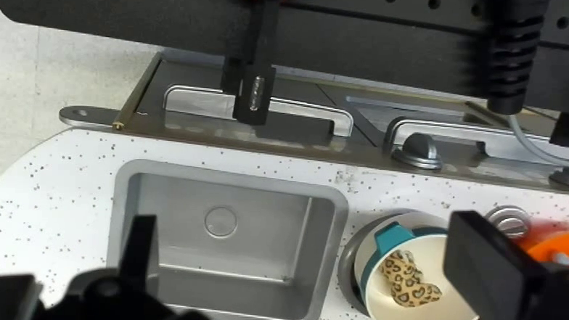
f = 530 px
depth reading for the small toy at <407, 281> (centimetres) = 59.9
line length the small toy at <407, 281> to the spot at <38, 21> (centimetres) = 45.4
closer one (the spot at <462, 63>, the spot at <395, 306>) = spot at <462, 63>
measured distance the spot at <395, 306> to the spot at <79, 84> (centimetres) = 85.8
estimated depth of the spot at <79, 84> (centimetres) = 114.7
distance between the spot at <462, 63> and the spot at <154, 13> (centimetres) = 20.5
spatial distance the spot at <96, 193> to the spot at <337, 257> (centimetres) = 28.7
